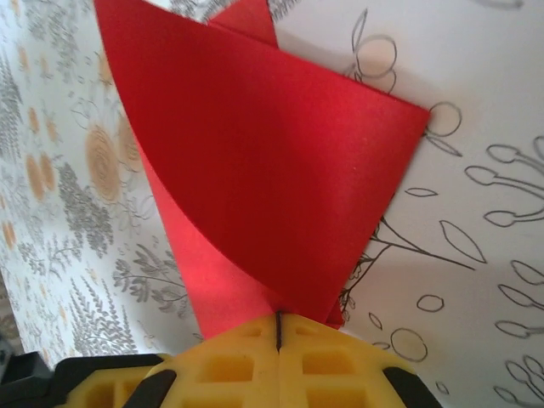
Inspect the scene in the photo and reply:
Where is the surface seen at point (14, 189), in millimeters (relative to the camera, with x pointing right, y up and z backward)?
(-275, 15, -347)

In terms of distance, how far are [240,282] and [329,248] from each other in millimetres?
33

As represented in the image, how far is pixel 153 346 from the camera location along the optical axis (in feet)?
0.621

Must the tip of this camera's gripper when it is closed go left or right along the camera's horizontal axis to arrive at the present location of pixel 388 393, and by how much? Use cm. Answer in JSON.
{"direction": "right", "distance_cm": 1.8}

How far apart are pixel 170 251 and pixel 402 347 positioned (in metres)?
0.106

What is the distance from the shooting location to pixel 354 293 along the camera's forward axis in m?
0.090

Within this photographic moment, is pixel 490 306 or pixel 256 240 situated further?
pixel 256 240

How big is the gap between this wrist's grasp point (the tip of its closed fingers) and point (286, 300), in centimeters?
0.8

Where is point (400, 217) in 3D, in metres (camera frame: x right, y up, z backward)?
(0.030, -0.003, -0.078)

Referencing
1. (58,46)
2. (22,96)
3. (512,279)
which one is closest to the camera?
(512,279)

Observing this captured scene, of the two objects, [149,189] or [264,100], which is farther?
[149,189]

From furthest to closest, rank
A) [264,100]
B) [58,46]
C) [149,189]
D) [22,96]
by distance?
[22,96], [58,46], [149,189], [264,100]

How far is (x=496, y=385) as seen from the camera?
71 millimetres

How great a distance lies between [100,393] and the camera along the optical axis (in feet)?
0.406

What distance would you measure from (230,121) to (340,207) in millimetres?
36

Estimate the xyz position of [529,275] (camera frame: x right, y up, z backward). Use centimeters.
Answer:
(4.9, -1.4, -6.3)

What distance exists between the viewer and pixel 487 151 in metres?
0.063

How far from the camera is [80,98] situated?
183mm

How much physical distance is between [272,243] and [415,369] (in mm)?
49

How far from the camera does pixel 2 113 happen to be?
0.310m

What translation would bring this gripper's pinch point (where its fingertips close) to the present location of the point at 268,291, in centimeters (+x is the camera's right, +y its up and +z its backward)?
(-0.3, 1.0, -0.4)

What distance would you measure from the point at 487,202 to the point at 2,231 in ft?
1.840

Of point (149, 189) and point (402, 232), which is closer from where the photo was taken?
point (402, 232)

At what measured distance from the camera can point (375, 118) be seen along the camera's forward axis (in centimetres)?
7.3

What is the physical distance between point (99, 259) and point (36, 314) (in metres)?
0.280

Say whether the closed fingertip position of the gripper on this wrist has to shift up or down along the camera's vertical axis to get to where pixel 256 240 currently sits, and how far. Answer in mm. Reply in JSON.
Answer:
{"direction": "up", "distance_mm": 25}

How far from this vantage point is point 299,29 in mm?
85
